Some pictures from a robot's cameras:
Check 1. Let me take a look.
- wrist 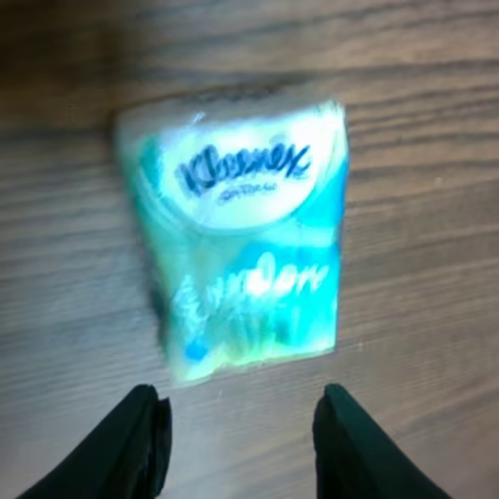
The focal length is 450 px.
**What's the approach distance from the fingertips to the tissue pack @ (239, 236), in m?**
0.025

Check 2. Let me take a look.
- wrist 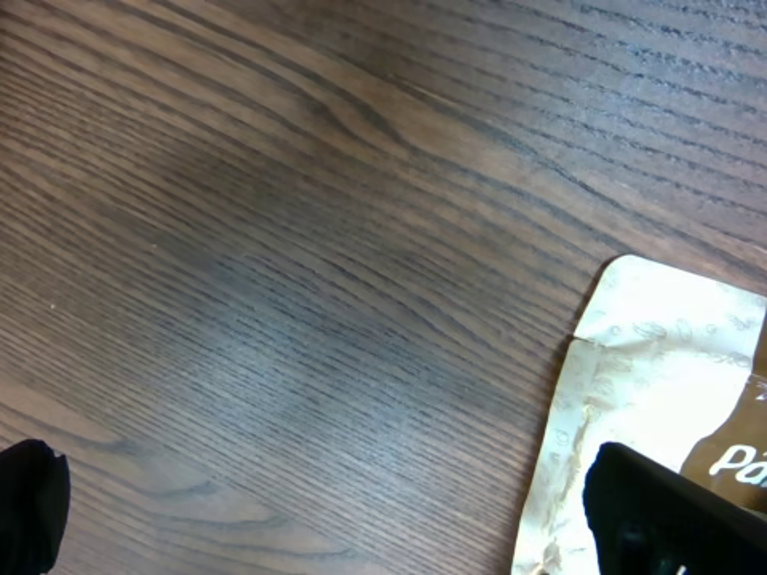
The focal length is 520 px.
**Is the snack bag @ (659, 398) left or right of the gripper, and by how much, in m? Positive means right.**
+0.103

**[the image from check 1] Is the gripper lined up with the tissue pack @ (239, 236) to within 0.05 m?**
Yes.

